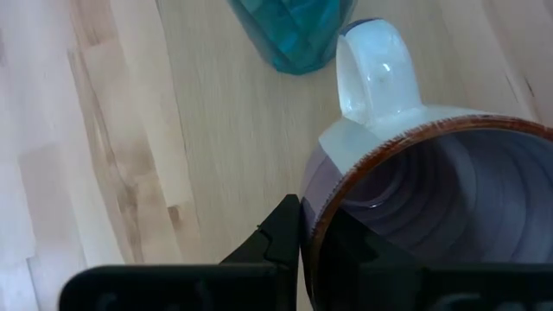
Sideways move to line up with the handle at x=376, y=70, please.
0.021 m to the right
